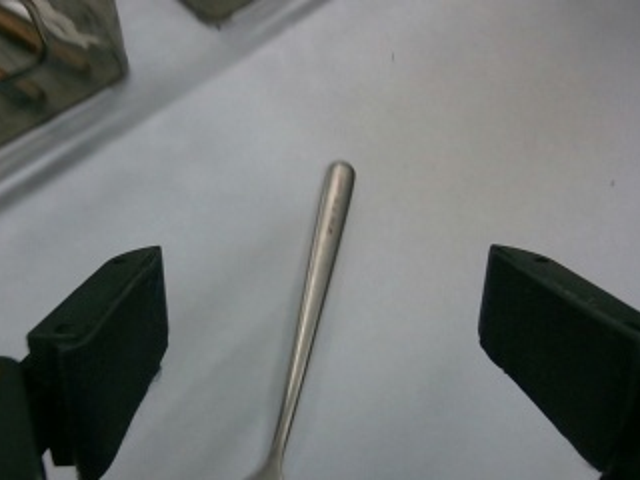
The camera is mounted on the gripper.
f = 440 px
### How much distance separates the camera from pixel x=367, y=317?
0.181 m

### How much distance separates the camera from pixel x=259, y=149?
0.198 m

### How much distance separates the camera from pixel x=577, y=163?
0.237 m

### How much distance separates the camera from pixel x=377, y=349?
0.177 m

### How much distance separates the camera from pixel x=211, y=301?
0.168 m

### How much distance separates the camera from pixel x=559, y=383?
0.080 m

